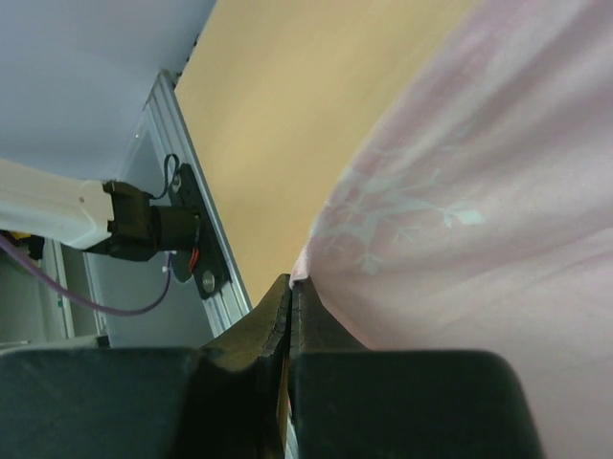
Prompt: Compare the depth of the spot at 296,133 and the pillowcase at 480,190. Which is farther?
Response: I'd go with the spot at 296,133.

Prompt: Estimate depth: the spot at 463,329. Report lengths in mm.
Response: Close to 263 millimetres.

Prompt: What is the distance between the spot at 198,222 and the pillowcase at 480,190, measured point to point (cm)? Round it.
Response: 37 centimetres or so.

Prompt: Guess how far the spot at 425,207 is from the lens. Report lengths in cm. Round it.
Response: 28 centimetres from the camera.

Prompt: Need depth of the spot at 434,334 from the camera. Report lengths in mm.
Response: 274 millimetres.

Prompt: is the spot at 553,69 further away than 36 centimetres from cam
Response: No.

